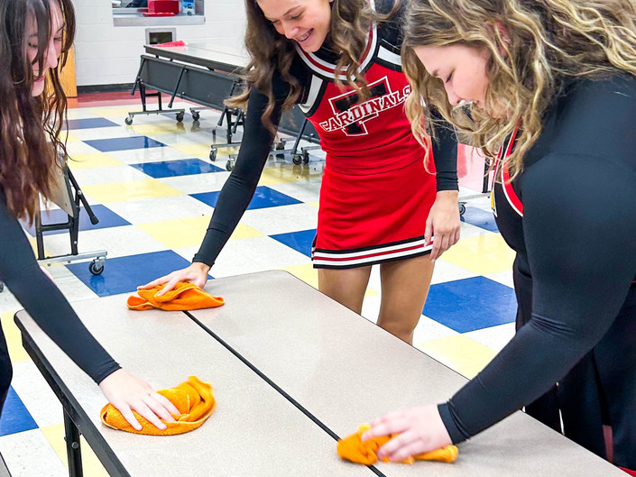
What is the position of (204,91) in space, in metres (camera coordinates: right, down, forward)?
(-0.94, -1.21, 6.64)

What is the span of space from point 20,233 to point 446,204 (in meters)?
1.01

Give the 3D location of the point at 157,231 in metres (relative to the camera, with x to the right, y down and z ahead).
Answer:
(-0.89, -0.04, 4.49)

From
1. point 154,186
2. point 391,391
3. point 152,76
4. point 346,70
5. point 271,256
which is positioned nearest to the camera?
point 391,391

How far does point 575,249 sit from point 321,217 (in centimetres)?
117

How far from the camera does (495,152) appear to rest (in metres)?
1.30

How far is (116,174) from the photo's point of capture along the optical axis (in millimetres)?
5706

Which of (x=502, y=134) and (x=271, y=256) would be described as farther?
(x=271, y=256)

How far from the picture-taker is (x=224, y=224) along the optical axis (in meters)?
1.88

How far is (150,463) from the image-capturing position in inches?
46.9

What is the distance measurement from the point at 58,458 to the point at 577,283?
1.81 metres

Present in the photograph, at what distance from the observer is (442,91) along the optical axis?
133 centimetres

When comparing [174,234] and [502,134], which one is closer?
[502,134]

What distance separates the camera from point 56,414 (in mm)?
2603

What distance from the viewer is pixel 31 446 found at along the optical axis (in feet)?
7.95

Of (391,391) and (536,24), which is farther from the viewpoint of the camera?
(391,391)

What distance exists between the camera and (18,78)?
1.40 meters

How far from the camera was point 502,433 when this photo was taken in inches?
50.1

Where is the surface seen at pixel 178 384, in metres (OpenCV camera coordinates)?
(-0.25, 0.26, 1.42)

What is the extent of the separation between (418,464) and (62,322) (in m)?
0.61

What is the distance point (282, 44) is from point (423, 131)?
594mm

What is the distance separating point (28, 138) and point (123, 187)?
401 cm

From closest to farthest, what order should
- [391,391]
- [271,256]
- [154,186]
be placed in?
[391,391], [271,256], [154,186]
